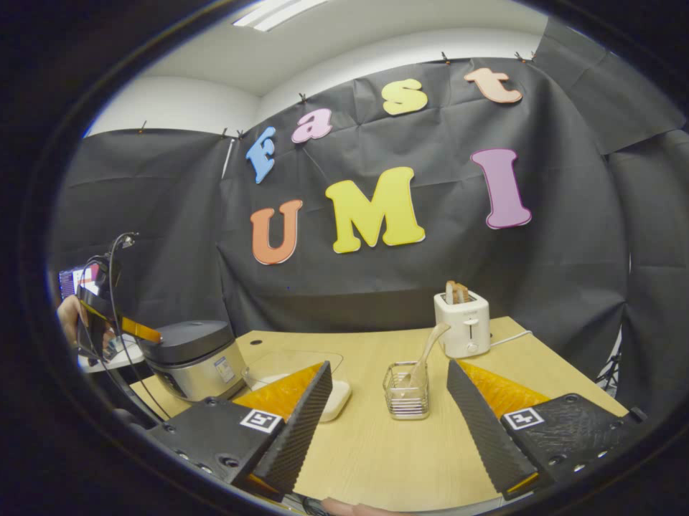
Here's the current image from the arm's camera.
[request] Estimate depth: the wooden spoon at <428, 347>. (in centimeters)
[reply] about 38.1cm
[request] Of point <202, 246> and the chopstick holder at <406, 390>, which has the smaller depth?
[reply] the chopstick holder at <406, 390>
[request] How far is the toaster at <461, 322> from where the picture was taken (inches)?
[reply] about 19.4in
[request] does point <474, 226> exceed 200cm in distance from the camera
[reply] nope
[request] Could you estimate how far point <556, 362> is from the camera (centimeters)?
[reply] about 31.0cm
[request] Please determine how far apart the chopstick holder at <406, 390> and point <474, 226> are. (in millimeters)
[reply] about 600mm
